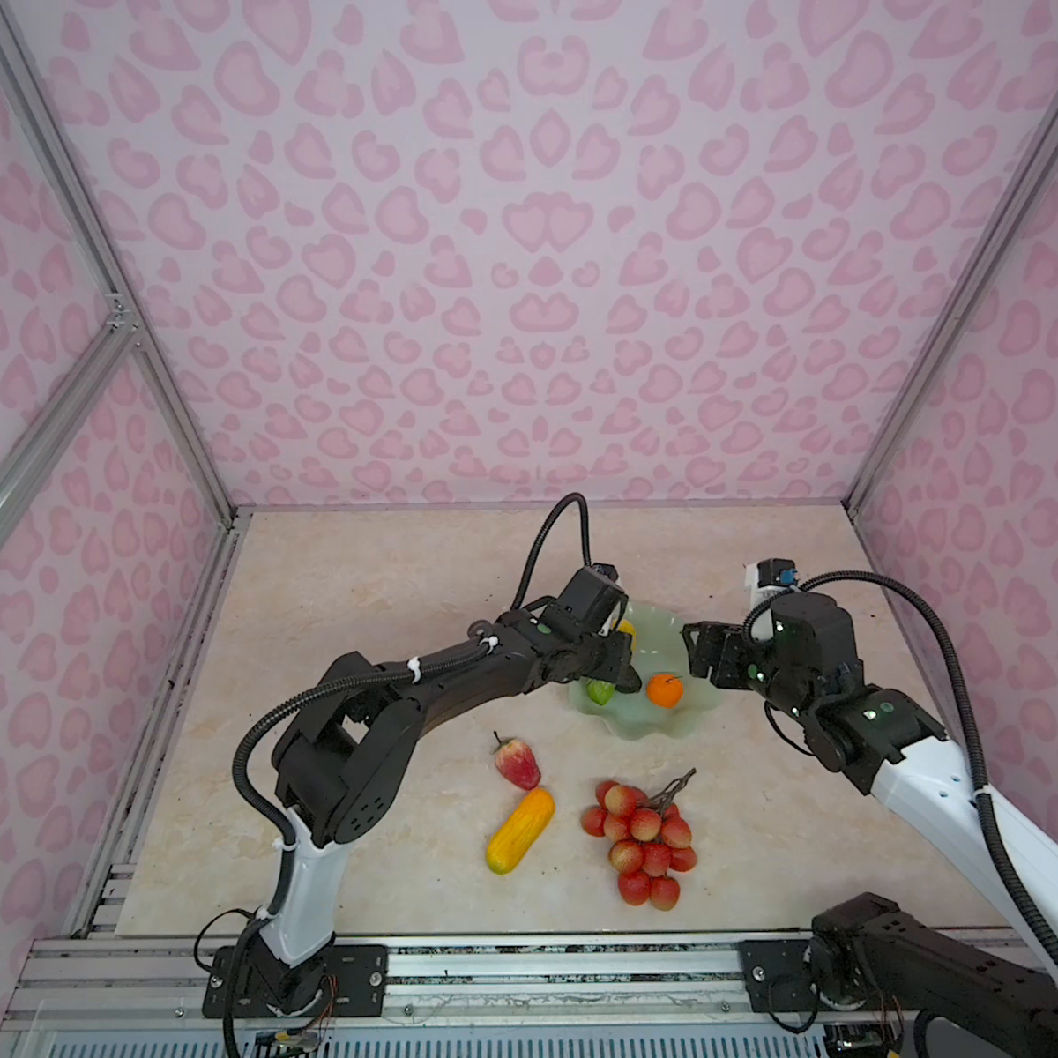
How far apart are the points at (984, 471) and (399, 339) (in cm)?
88.3
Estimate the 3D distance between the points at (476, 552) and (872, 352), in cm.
71.6
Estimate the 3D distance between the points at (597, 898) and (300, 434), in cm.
85.5
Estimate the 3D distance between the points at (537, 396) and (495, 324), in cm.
14.3
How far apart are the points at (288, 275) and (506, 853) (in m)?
0.83
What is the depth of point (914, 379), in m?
1.05
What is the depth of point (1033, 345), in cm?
86.0
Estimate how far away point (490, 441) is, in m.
1.16
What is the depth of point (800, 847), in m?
0.84
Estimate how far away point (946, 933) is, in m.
0.60
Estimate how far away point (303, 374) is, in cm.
105.8
